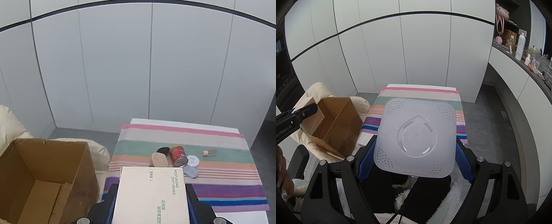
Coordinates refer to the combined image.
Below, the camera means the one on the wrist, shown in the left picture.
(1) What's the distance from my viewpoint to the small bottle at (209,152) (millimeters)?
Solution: 658 millimeters
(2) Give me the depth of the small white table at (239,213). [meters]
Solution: 0.422 meters
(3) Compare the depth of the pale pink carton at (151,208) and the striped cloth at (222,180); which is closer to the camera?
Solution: the pale pink carton
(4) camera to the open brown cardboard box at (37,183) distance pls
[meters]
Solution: 0.577 meters
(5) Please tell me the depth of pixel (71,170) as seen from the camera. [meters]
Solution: 0.533 meters
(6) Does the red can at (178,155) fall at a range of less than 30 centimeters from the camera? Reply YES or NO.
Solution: NO
